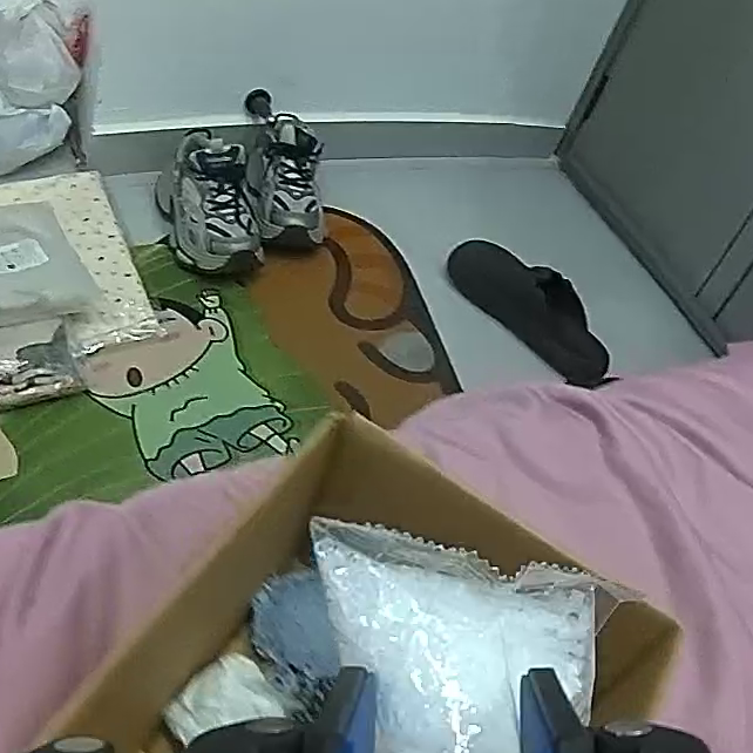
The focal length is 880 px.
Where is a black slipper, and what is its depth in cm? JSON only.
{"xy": [541, 309], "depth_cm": 120.6}
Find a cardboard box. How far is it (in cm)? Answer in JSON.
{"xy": [352, 473], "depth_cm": 32.9}
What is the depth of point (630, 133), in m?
1.48
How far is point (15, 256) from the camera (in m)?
0.95
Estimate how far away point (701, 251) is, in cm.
140.9
